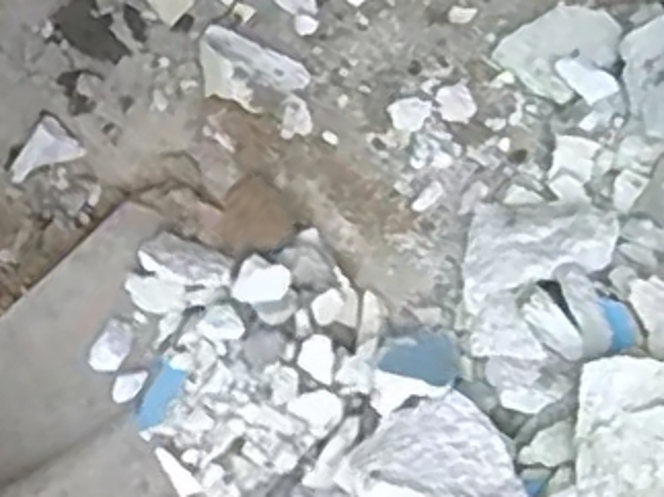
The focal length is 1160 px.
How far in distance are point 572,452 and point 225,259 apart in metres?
0.29

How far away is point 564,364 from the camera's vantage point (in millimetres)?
823

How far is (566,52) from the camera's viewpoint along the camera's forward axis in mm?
1000

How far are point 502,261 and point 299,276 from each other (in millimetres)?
153

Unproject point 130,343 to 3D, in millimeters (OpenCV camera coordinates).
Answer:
(-155, 73, 888)

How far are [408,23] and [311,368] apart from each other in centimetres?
35.0

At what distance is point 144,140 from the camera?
0.97m

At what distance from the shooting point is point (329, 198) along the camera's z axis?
0.94 meters

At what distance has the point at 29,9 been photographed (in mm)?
984

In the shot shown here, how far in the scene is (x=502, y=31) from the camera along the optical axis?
102.5 centimetres

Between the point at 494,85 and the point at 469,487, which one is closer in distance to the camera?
the point at 469,487

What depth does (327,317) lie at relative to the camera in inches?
34.87

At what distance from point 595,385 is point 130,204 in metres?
0.40

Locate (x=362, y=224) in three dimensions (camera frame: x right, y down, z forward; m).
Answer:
(0.025, -0.019, 0.936)

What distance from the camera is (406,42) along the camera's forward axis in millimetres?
1017

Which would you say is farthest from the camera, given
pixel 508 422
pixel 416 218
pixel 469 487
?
pixel 416 218

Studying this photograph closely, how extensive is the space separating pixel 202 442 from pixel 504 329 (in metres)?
0.23

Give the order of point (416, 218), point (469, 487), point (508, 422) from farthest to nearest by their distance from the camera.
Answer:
point (416, 218), point (508, 422), point (469, 487)

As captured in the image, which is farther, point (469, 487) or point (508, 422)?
point (508, 422)

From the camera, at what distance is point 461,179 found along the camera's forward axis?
96.2 cm

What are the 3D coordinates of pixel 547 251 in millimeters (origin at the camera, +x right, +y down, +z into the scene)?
(157, 2, 856)

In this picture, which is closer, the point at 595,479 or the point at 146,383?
the point at 595,479

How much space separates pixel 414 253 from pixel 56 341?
28.8 centimetres
